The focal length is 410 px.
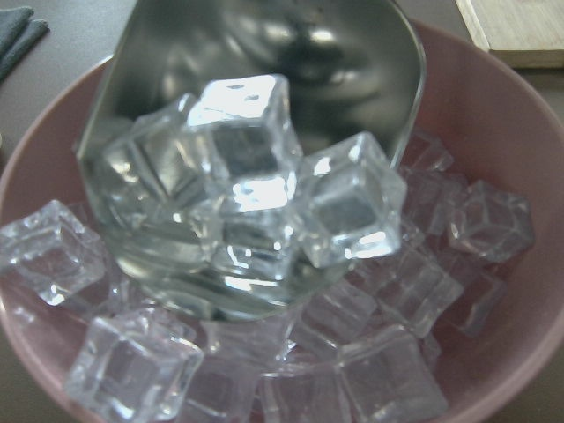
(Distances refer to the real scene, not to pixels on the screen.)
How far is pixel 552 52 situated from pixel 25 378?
1.305 feet

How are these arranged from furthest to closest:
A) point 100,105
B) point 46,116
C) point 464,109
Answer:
point 464,109, point 46,116, point 100,105

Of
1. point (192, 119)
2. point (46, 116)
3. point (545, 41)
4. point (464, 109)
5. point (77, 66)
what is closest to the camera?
point (192, 119)

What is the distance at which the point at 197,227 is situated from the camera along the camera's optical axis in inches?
4.92

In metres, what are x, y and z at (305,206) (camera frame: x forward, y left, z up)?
(0.117, -0.007, 0.002)

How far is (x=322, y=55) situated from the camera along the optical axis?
7.22 inches

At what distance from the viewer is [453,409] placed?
4.57 inches

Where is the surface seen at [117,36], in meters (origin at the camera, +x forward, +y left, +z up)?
(0.379, 0.152, 0.164)

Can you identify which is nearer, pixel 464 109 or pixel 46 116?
pixel 46 116

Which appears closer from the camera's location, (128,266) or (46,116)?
(128,266)

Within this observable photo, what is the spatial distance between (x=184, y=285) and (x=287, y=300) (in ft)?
0.109

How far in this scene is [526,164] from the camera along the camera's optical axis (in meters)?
0.175

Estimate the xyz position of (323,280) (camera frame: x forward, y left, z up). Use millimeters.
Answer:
(127, -13, -21)

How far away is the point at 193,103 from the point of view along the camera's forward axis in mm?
120

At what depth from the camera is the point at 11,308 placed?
0.429 feet

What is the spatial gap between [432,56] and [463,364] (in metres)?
0.139

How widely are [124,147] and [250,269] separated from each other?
5.3cm

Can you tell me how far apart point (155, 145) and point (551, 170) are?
0.150 meters

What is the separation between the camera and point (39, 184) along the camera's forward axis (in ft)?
0.571

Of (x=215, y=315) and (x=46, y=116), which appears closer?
(x=215, y=315)

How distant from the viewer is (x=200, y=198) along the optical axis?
12.2 cm

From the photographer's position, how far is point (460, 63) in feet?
0.617

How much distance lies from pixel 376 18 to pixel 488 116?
0.069 meters
